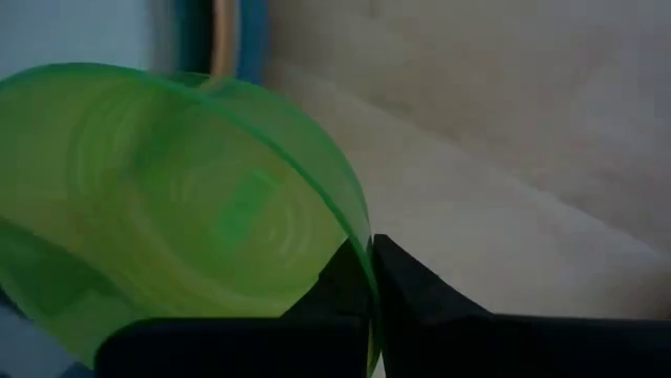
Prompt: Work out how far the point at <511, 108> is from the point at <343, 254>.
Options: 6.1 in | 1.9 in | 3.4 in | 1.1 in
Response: 6.1 in

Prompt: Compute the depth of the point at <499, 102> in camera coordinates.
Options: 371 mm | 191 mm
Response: 191 mm

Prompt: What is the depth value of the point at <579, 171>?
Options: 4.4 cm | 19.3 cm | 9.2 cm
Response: 19.3 cm

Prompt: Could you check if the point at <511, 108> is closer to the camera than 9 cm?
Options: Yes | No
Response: No

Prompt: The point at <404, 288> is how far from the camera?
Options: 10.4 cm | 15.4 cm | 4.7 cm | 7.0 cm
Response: 7.0 cm

